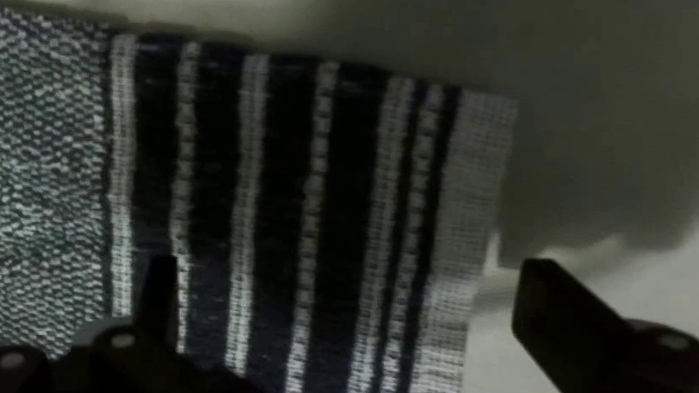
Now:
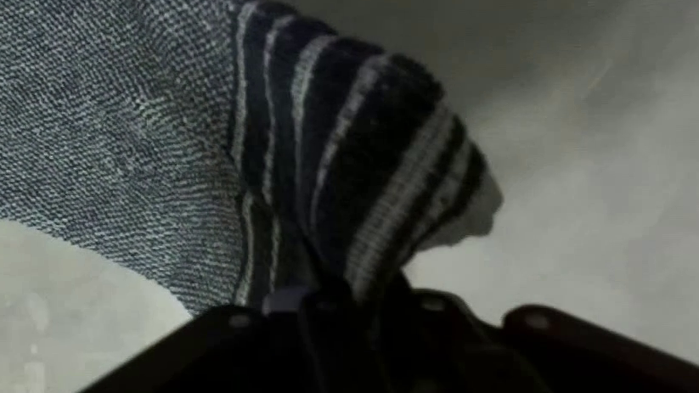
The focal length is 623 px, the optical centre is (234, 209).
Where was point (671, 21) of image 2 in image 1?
out of view
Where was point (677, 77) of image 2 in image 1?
out of view
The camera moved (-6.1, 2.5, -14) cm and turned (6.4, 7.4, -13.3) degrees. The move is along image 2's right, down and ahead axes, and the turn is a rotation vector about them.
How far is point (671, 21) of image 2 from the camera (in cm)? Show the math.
In image 1: out of view, so can't triangulate
Estimated depth ≈ 30.3 cm
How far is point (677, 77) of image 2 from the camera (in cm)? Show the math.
In image 1: out of view, so can't triangulate
Estimated depth ≈ 30.6 cm
